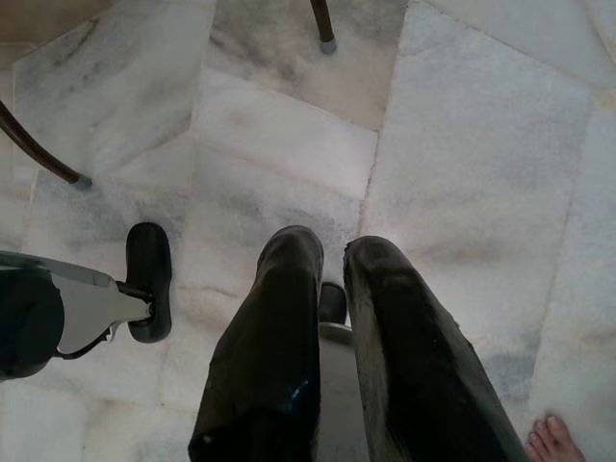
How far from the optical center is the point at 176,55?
0.644m

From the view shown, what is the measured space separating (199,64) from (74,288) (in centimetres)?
42.1

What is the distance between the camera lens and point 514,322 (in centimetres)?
63.6

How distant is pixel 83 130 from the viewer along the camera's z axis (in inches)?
25.59

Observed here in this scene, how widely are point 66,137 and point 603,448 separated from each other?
3.372 feet

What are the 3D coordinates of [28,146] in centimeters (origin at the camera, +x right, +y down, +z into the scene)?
(-39.1, -11.2, 54.3)

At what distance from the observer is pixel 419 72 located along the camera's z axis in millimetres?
630

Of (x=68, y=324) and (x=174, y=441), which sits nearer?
(x=68, y=324)

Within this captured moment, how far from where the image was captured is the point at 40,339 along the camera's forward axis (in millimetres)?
339

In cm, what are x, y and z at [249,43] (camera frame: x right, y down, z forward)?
(-9.4, -30.3, 63.9)

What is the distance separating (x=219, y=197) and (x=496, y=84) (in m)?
0.490

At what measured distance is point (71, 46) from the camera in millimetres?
650

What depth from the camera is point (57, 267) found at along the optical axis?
0.371m

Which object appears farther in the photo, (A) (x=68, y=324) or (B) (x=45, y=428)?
(B) (x=45, y=428)

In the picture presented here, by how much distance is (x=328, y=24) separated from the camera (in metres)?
0.606

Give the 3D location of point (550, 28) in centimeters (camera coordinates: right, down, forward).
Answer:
(39.5, -32.1, 62.3)

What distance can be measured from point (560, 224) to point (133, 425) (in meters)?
0.788

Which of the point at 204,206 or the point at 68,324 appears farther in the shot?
the point at 204,206

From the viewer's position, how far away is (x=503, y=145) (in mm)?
630

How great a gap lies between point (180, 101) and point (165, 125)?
4.8cm

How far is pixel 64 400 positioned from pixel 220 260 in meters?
0.361
